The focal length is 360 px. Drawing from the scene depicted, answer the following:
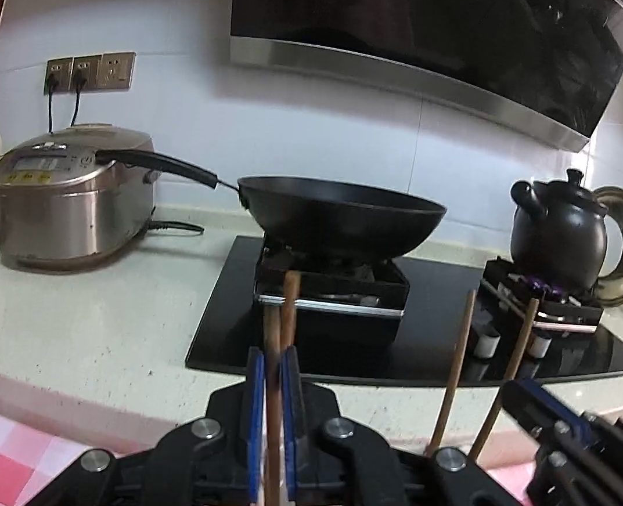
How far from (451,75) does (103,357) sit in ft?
2.482

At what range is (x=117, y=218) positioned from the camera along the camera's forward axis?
481 millimetres

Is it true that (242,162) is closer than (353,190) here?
No

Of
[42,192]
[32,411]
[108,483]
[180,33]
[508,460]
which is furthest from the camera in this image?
[180,33]

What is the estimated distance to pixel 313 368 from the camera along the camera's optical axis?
343 mm

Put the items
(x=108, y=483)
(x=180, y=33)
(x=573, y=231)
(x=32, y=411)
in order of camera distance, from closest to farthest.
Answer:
1. (x=108, y=483)
2. (x=32, y=411)
3. (x=573, y=231)
4. (x=180, y=33)

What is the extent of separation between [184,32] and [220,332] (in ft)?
2.233

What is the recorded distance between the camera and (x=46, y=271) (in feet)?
1.438

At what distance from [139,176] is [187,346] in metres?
0.337

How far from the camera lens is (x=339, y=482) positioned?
64mm

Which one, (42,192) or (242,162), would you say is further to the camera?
(242,162)

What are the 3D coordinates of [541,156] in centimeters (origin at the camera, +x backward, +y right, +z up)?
(-82.4, 64.5, 27.2)

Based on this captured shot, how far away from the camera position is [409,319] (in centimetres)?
48.6

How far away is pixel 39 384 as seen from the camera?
0.234 m

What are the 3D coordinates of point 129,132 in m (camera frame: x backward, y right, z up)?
(-0.564, -0.322, 0.224)

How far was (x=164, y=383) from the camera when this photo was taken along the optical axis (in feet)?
0.937

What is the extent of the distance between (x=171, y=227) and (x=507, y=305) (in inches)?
27.29

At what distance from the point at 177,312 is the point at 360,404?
0.243 metres

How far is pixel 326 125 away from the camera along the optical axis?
76.1 centimetres

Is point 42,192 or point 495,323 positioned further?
point 495,323

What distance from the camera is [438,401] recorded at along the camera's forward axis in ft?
1.058

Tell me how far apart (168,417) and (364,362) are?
20.9 cm

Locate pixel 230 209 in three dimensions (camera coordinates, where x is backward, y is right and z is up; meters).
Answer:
(-0.812, -0.187, 0.101)
